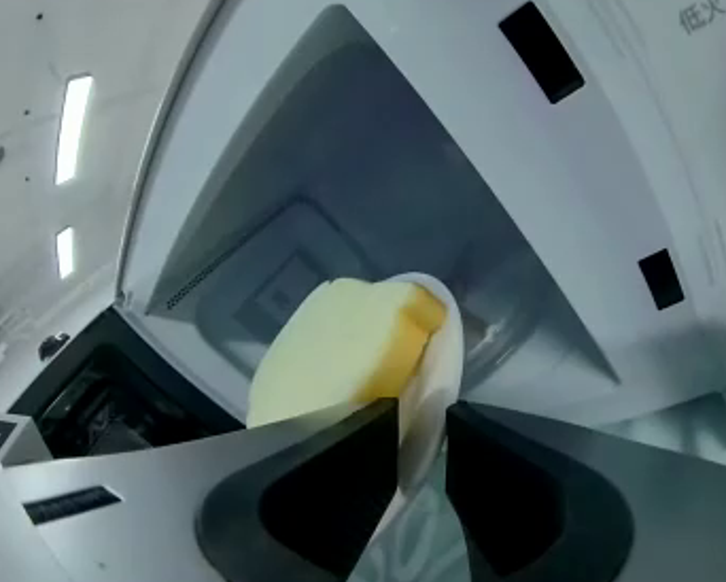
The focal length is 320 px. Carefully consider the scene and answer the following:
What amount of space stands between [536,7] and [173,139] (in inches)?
5.28

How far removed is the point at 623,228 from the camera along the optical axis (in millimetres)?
71

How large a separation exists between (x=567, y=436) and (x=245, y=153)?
0.489ft

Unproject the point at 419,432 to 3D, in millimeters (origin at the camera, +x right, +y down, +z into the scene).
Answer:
(19, 52, 113)

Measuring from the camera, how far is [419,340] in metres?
0.122

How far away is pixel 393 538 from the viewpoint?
0.199 meters

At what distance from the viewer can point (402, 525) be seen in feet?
0.664

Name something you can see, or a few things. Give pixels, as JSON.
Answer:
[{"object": "food", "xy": [336, 345]}]

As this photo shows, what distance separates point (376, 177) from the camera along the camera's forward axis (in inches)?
14.63

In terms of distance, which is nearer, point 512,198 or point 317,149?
point 512,198

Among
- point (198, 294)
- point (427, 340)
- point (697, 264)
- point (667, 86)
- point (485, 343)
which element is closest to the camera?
point (667, 86)

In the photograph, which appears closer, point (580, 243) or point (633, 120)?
point (633, 120)

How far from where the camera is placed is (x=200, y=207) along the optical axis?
0.145 metres

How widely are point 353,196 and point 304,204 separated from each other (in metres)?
0.066

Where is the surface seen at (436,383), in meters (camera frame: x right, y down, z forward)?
(0.026, 0.034, 0.115)

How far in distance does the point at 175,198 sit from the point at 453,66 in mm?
133

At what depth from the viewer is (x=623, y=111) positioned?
53 mm

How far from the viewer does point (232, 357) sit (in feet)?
1.008
